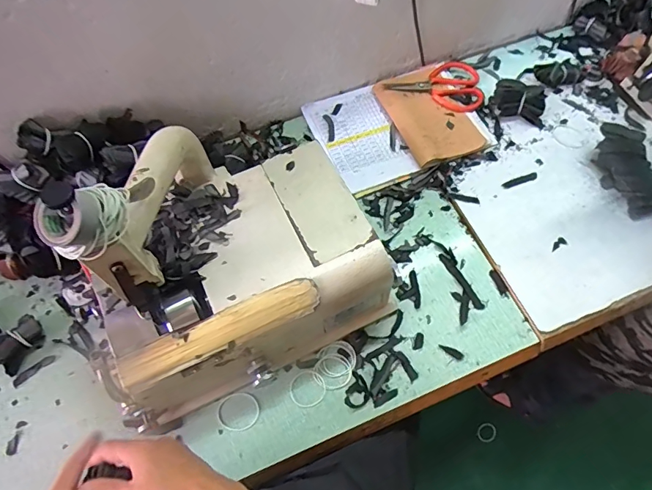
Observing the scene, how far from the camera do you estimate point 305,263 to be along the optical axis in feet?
1.779

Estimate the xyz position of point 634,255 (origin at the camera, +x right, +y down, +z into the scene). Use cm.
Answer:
(47.5, 1.6, 68.5)

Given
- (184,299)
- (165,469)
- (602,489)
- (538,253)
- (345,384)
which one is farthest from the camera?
(602,489)

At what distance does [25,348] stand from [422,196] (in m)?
0.635

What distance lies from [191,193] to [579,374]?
2.881 ft

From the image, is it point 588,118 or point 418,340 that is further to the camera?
point 588,118

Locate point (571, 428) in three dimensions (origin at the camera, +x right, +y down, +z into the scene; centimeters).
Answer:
(67.8, 50.5, 122.9)

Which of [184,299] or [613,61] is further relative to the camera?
[613,61]

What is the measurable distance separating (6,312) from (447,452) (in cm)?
109.0

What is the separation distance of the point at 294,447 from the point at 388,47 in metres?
0.661

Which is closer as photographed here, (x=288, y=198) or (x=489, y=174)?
(x=288, y=198)

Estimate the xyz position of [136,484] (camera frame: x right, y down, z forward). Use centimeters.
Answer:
(-17.9, 22.6, 42.1)

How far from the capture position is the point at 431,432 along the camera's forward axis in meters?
1.222

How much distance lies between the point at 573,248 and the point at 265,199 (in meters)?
0.484

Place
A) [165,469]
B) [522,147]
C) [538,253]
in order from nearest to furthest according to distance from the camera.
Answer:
[165,469] → [538,253] → [522,147]

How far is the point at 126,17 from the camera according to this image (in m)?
0.542

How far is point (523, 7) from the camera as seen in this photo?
0.857 meters

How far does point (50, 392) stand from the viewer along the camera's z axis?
61.3 cm

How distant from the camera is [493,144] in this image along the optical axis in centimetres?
78.4

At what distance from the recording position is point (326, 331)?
0.620 meters

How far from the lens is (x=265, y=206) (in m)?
0.577

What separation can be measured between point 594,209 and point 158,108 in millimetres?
717

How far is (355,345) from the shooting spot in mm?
636
